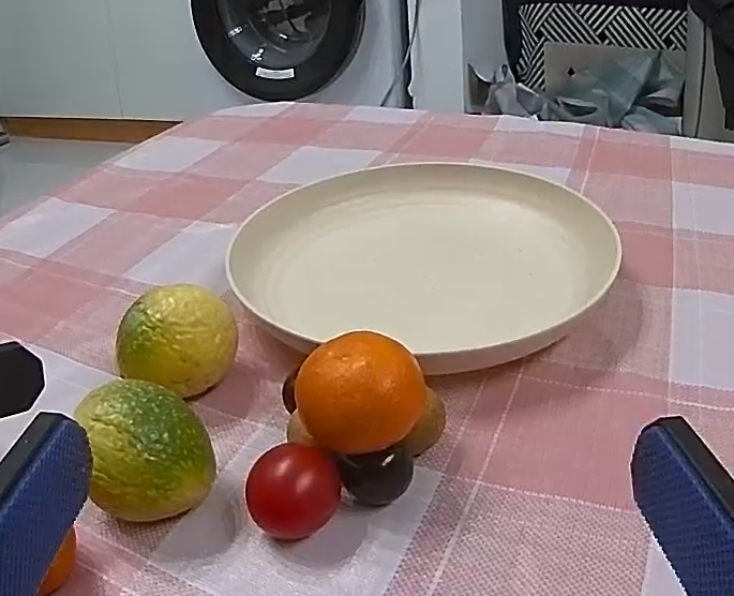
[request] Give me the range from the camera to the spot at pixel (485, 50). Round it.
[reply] 154cm
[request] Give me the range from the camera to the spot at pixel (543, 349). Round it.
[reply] 28cm
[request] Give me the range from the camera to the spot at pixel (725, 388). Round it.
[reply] 24cm
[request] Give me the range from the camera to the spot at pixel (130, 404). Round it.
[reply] 20cm
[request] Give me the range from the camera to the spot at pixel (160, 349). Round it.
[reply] 25cm
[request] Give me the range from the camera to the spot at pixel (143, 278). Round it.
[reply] 36cm
